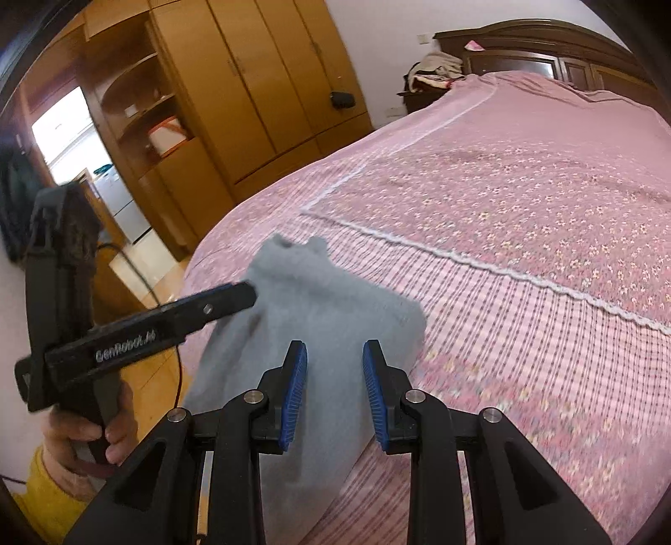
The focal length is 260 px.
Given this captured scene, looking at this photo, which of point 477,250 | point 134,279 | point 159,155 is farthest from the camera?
point 134,279

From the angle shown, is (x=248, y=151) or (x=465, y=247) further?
(x=248, y=151)

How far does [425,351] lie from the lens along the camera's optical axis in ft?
0.559

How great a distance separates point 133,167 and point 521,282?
2039 mm

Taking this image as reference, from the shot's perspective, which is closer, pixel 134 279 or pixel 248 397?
pixel 248 397

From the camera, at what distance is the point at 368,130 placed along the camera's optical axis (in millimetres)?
2151

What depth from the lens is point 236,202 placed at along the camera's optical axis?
1.570 m

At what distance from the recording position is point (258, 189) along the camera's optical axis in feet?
5.290

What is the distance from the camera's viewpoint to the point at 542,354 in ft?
0.430

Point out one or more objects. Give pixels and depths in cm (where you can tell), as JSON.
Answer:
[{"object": "bedspread", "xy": [524, 210], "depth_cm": 23.0}, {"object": "pants", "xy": [331, 302]}]

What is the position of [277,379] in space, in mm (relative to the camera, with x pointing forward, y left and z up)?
(87, 21, -36)

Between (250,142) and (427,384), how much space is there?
5.723 ft

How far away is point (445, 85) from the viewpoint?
3.885ft

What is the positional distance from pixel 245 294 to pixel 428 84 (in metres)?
1.796

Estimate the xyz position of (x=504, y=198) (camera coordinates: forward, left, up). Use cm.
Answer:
(25.6, -20.6, 10.0)

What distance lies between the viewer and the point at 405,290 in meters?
0.217

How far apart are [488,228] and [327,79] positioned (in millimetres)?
2174

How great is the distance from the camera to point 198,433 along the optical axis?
6.2cm
